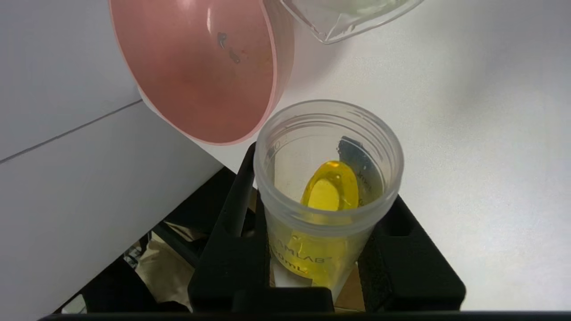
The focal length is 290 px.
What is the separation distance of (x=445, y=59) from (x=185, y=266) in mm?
819

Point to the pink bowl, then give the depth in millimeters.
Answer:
(200, 66), 270 millimeters

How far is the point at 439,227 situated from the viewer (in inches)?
10.51

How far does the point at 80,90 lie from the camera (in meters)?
0.308

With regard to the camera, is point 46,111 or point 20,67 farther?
point 46,111

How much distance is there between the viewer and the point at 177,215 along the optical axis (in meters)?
0.741

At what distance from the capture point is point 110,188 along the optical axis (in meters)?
0.445

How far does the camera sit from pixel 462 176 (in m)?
0.231

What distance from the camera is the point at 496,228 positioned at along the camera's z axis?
9.41 inches

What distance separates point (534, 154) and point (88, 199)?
1.670 ft

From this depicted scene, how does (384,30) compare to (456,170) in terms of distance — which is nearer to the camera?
(384,30)

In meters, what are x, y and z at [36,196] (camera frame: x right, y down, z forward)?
(-0.288, 0.045, 0.334)

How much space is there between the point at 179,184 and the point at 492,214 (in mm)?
589

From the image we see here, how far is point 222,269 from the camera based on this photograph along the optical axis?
7.0 cm

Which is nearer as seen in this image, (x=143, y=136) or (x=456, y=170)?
(x=456, y=170)

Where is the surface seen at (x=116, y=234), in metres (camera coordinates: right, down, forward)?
(-0.312, 0.143, 0.537)

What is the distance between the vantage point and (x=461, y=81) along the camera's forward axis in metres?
0.198

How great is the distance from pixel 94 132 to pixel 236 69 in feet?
0.716
